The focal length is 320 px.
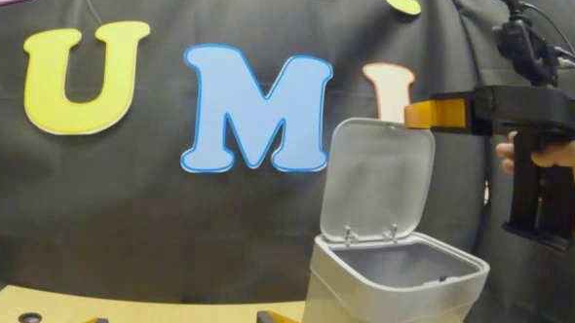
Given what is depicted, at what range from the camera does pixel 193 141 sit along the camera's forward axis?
0.614 meters

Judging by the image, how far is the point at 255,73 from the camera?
0.642 m

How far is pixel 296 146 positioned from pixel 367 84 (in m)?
0.255

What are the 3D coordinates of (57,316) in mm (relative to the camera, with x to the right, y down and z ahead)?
(-477, 400, 466)

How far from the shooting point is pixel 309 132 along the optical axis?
687mm

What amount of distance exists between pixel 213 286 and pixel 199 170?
12.66 inches

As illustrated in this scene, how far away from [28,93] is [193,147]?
15.61 inches

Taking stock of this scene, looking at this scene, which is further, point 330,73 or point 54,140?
point 330,73

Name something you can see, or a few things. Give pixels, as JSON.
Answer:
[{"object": "grey desktop bin", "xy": [394, 292]}]

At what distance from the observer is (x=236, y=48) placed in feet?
2.048

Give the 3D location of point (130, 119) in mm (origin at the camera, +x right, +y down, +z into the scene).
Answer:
(-312, -104, 568)

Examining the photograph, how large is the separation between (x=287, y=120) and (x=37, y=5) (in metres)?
0.661

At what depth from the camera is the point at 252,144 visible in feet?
2.133

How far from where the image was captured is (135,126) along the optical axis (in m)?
0.574

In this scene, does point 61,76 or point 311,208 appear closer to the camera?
point 61,76

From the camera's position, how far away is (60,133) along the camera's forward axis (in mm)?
518

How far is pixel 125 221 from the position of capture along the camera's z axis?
1.920 ft
